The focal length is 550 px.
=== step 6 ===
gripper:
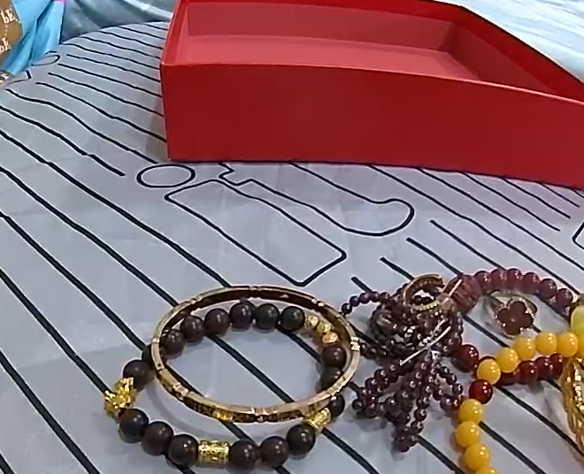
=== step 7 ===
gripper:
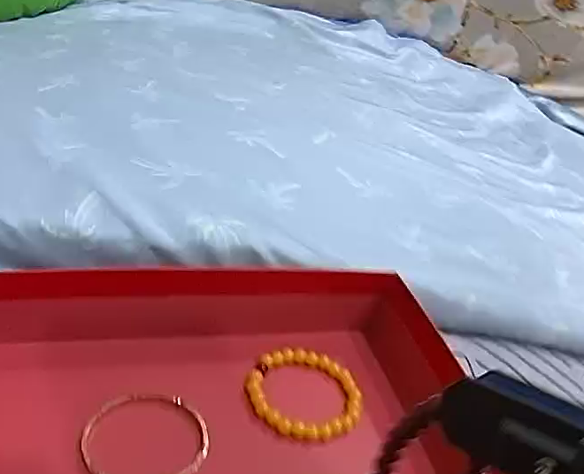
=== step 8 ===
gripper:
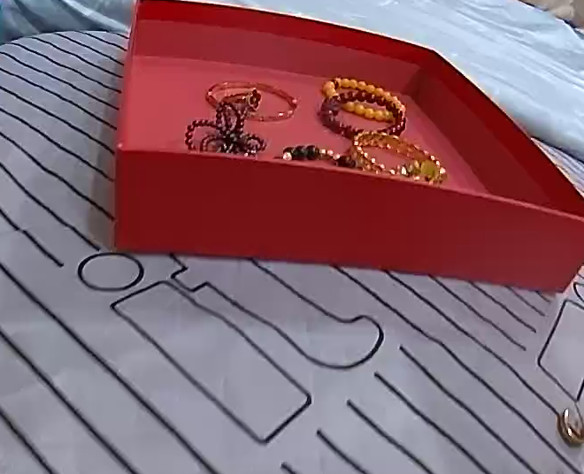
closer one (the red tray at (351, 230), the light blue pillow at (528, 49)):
The red tray
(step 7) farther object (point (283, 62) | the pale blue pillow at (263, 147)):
Point (283, 62)
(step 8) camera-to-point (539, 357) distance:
23.6 centimetres
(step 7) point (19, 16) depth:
72.0 centimetres
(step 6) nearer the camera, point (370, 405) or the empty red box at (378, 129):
Point (370, 405)
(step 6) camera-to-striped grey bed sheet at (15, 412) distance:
13.4 centimetres
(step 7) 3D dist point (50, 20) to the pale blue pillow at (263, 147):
48.6 centimetres
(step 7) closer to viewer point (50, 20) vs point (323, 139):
Point (323, 139)
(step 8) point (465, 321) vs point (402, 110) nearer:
Point (465, 321)
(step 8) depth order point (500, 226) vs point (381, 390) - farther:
Point (500, 226)
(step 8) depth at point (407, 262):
24.7 centimetres
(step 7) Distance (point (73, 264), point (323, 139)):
28.7 centimetres
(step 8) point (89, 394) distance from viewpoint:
15.9 centimetres
